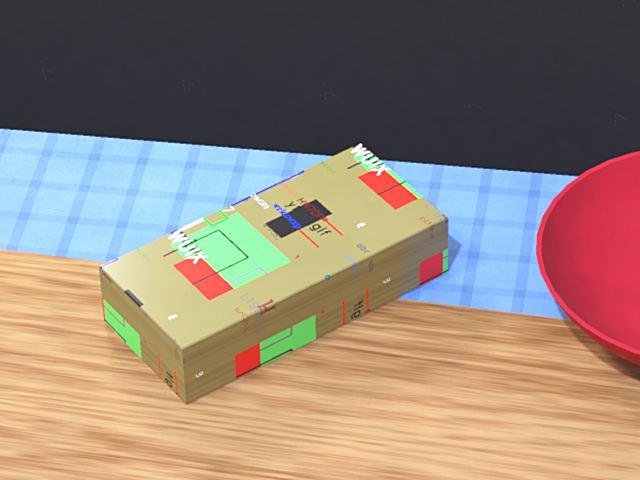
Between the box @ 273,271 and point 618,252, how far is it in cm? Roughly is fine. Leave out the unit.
21
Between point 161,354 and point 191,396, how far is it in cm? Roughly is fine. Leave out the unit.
3
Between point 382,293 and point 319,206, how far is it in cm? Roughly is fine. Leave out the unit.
6
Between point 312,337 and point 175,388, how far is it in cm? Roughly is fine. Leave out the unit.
9
